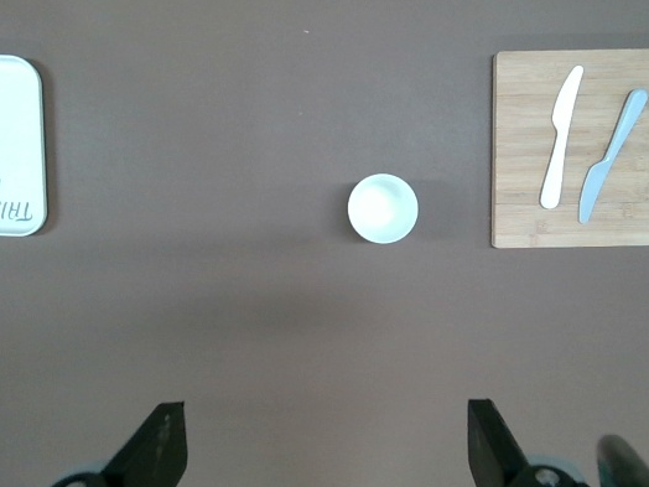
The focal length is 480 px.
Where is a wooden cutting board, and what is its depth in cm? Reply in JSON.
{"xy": [517, 145], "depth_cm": 58.5}
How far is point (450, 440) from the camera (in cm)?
64.4
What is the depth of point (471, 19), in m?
0.581
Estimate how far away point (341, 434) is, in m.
0.643
